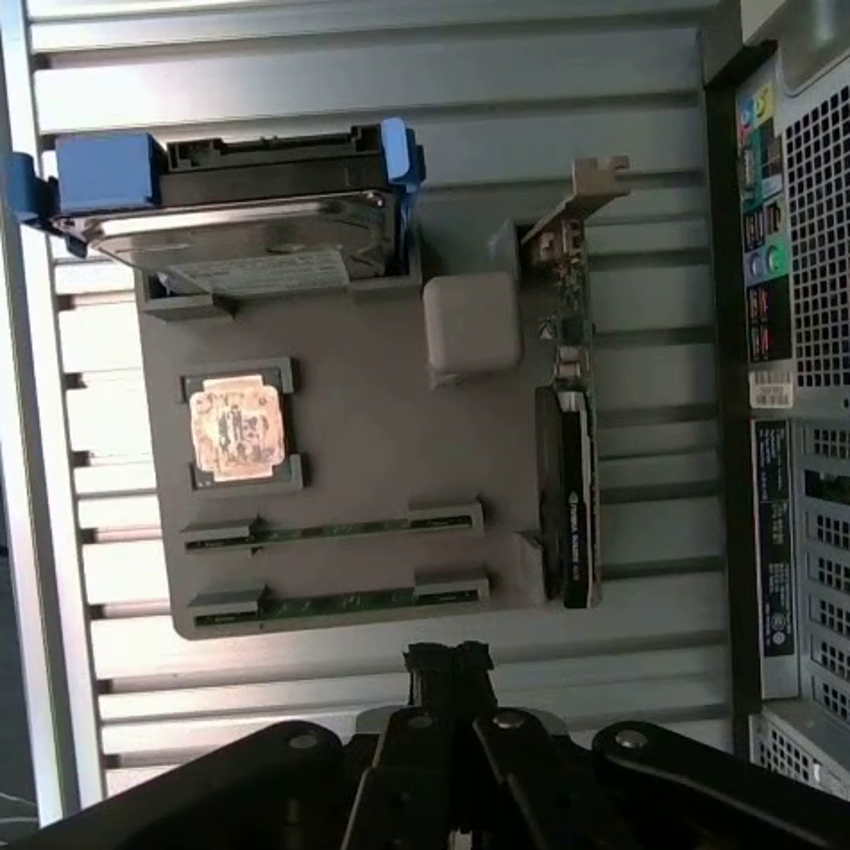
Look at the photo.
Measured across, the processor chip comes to 4.4 cm.
